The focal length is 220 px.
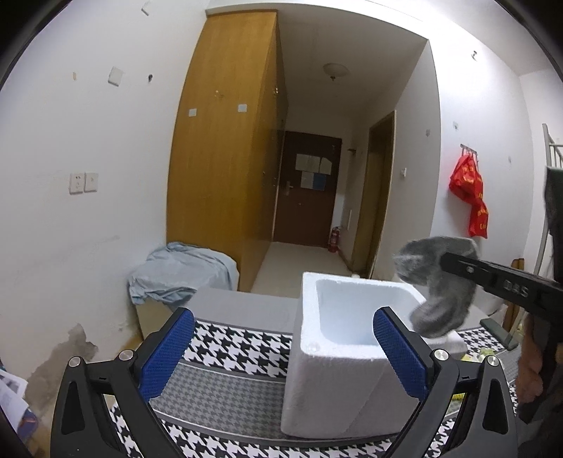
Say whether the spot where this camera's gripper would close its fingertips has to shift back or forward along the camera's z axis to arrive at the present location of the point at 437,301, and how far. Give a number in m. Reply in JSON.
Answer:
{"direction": "forward", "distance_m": 0.030}

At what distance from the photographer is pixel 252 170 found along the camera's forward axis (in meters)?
1.433

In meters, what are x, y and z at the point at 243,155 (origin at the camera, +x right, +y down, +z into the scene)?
(-0.253, -0.567, 1.285)

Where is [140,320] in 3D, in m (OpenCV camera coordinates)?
(-0.865, 0.458, 1.048)

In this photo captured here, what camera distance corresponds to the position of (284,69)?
2.077 metres

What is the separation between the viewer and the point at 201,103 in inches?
46.87

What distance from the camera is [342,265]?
314.8 centimetres

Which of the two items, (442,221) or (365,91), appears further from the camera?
(365,91)

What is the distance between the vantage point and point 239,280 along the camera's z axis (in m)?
1.499

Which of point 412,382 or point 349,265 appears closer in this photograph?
point 412,382

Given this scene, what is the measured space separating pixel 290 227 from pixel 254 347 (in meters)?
3.639

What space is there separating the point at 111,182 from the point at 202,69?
1060 millimetres

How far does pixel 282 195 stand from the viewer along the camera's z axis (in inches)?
150.84

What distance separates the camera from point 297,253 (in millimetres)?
3530

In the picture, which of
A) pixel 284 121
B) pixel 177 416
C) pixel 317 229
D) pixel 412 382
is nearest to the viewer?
pixel 412 382

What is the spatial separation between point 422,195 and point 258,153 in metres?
1.298

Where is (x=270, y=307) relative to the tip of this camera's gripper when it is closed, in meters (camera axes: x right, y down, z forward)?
(-0.030, 0.116, 0.378)

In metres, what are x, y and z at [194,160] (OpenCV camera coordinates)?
(-0.601, -0.573, 1.299)

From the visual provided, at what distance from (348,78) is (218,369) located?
3019 millimetres

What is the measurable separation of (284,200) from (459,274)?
379.8 cm

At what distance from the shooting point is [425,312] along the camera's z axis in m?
0.162

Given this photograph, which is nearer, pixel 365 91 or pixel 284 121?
pixel 365 91

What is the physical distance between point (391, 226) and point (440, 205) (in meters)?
0.698

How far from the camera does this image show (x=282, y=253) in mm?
3394

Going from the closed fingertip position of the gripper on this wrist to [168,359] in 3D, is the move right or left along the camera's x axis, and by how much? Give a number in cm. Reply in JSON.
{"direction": "left", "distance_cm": 5.0}

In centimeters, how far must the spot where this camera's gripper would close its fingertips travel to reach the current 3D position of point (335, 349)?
6.9

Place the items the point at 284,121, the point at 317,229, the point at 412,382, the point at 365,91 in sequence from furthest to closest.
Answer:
1. the point at 317,229
2. the point at 284,121
3. the point at 365,91
4. the point at 412,382
